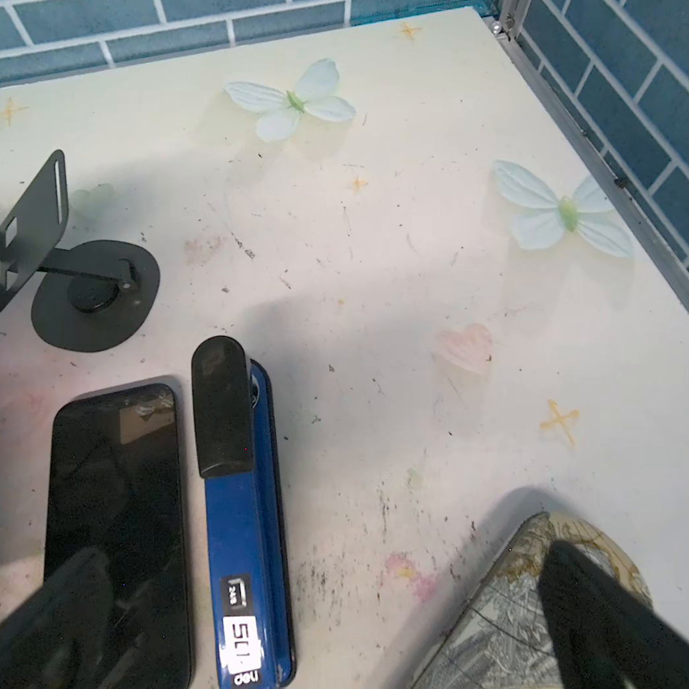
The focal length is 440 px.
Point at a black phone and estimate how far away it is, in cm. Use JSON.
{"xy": [116, 482], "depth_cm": 24.4}
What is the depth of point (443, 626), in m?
0.222
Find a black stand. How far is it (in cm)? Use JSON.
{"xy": [98, 288], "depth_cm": 30.4}
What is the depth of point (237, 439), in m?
0.208
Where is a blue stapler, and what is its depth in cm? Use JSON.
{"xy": [234, 424], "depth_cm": 21.1}
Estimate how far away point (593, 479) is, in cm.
25.4
